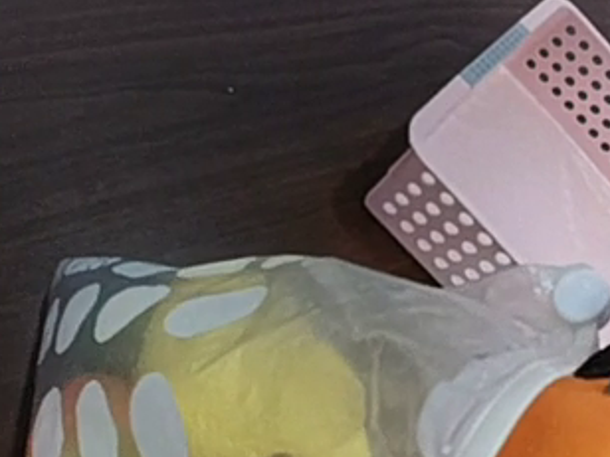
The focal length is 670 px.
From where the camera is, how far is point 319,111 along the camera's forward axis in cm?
42.4

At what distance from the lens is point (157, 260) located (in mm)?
352

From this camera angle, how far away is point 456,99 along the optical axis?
14.12 inches

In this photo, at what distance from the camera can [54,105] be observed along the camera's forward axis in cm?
35.9

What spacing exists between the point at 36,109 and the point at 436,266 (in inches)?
9.87

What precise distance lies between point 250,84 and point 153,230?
0.382 ft

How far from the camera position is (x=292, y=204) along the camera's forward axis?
39.2cm

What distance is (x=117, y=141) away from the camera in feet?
1.201

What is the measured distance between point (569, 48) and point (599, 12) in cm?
18.9

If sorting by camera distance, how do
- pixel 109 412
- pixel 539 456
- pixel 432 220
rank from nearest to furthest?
1. pixel 539 456
2. pixel 109 412
3. pixel 432 220

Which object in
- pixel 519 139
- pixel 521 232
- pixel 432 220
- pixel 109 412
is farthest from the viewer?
pixel 519 139

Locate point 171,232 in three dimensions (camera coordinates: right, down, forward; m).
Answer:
(-0.073, 0.002, 0.360)

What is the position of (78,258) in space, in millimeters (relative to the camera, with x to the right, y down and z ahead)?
(-119, 16, 336)

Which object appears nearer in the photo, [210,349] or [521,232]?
[210,349]

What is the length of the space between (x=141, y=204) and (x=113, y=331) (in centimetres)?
15.4

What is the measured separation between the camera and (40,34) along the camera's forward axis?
0.369 metres

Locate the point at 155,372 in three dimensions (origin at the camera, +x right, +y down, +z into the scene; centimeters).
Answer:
(-4.2, 4.0, 18.1)

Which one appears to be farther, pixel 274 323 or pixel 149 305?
pixel 149 305

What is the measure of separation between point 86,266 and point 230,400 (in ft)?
0.588

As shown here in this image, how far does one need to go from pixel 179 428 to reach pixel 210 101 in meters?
0.265

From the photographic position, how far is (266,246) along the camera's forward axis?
0.377 metres

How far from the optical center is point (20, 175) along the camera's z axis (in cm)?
33.9
